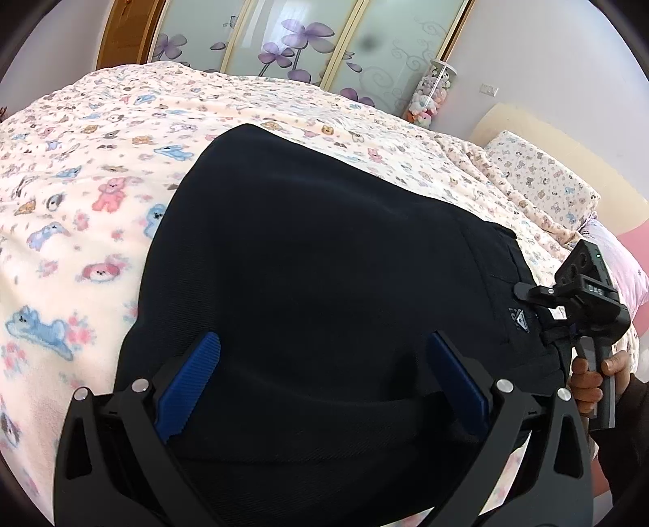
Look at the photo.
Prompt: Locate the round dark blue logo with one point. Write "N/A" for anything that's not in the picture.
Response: N/A

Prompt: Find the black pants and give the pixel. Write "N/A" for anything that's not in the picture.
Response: 324,283

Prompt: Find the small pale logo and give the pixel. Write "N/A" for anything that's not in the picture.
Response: 520,318

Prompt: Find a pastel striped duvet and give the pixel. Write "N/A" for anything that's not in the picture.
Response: N/A

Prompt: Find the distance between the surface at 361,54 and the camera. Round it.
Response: 58 in

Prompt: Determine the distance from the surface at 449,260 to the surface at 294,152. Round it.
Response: 6 in

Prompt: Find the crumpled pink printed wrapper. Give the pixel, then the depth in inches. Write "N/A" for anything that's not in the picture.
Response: N/A

